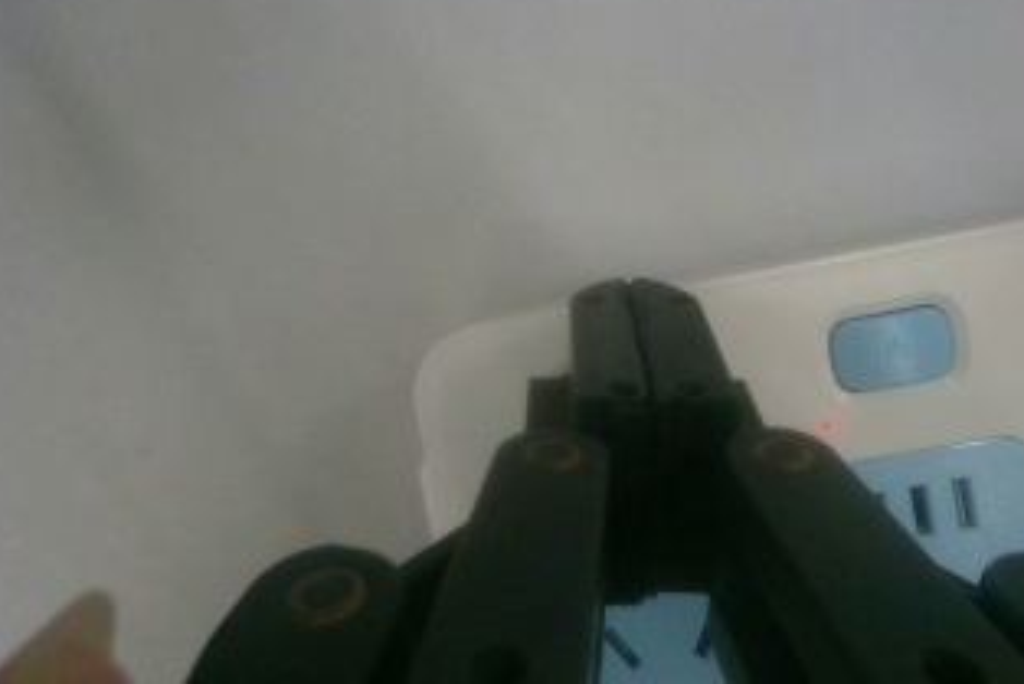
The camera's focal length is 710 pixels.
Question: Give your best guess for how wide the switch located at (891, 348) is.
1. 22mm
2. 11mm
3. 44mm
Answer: 2. 11mm

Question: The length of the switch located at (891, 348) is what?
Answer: 18mm

